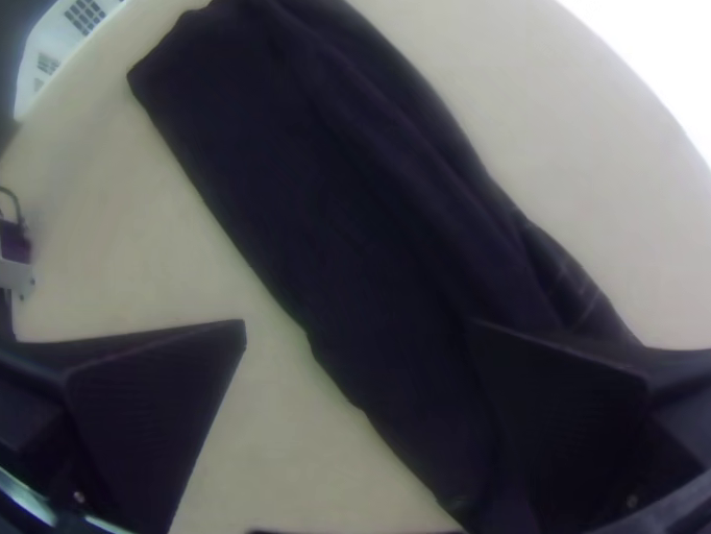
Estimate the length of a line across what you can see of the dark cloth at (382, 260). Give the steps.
Physical span ≈ 16.1 cm
Edge pixels: (304, 327), (487, 173)
Span in the image = √((487 − 304)² + (327 − 173)²) = 239 px
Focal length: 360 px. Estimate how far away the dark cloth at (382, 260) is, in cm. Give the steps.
Depth = focal length × physical span ÷ span in the image = 360 × 16.1 ÷ 239 = 24.3 cm
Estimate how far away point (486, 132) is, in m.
0.249
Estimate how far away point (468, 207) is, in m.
0.217
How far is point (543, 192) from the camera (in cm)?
23.4
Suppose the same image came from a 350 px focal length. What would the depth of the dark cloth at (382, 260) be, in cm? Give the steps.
Depth = focal length × physical span ÷ span in the image = 350 × 16.1 ÷ 239 = 23.6 cm
